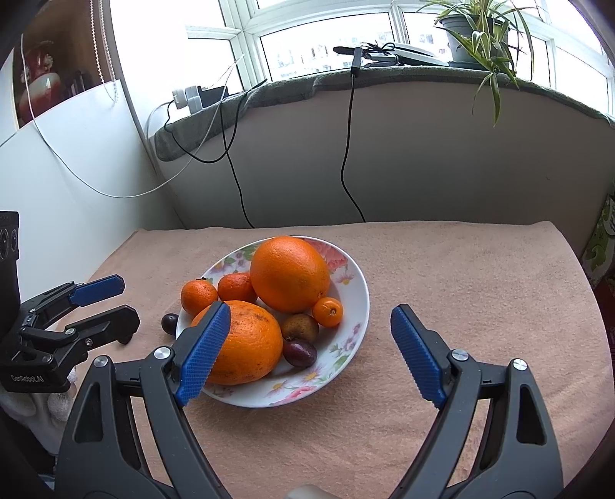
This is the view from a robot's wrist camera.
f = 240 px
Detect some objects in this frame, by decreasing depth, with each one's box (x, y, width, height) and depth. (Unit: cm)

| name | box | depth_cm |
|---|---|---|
| white power adapter | [172, 86, 31, 28] | 41.6 |
| black cable | [360, 42, 36, 13] | 33.8 |
| dark purple grape | [161, 314, 17, 22] | 21.8 |
| brown round fruit | [218, 273, 39, 30] | 20.8 |
| brown round fruit | [180, 278, 38, 39] | 19.1 |
| large orange fruit | [250, 236, 80, 77] | 17.9 |
| brown round fruit | [281, 314, 38, 29] | 17.4 |
| floral plate | [176, 236, 193, 172] | 16.1 |
| dark purple grape | [283, 340, 34, 28] | 15.3 |
| large orange fruit | [191, 300, 92, 85] | 13.6 |

